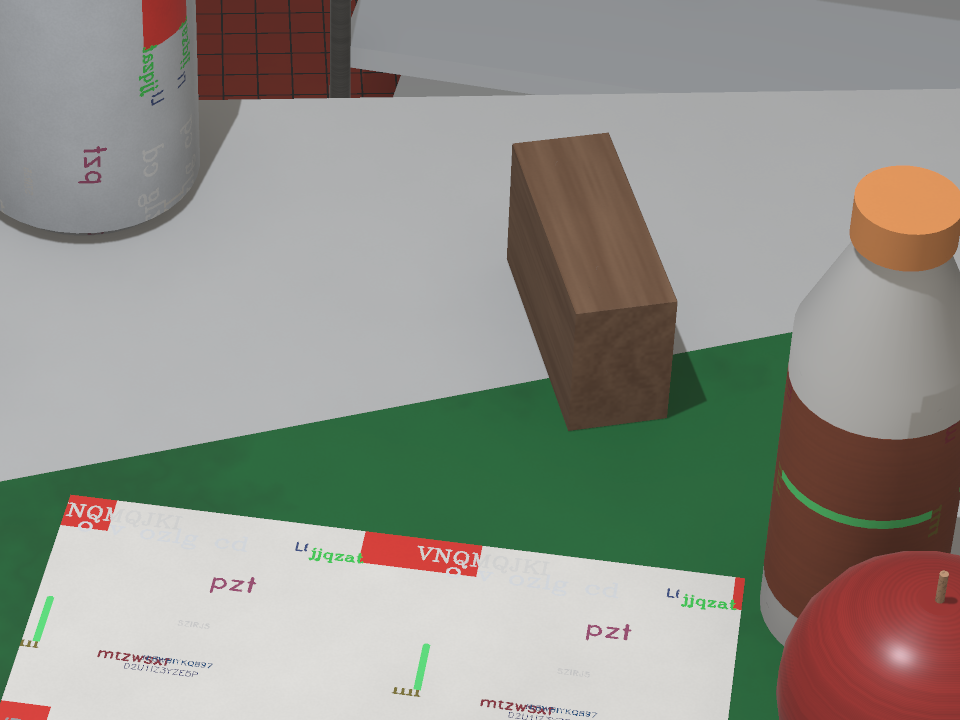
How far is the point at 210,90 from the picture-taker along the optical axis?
7.790 feet

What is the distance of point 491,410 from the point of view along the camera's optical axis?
110.2 cm

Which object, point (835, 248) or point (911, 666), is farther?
point (835, 248)

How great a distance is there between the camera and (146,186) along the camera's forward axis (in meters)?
1.150

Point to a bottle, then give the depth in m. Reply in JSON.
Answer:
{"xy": [870, 397], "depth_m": 0.950}

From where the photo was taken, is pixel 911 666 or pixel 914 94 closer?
pixel 911 666

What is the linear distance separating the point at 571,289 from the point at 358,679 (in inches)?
5.71

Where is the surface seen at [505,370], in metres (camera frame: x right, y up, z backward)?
(0.008, -0.003, -1.118)

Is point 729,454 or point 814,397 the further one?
point 729,454

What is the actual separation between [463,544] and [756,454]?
10.3 cm

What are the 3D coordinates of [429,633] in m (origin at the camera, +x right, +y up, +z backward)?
(-0.015, -0.082, -1.027)

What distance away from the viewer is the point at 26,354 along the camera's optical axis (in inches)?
43.95

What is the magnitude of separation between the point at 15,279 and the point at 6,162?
39mm

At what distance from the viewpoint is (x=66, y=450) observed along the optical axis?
42.64 inches

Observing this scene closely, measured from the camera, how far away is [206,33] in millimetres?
2424

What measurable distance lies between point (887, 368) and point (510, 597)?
15.5cm

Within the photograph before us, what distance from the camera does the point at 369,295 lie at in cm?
114.4

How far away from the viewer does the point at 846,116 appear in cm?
122.5
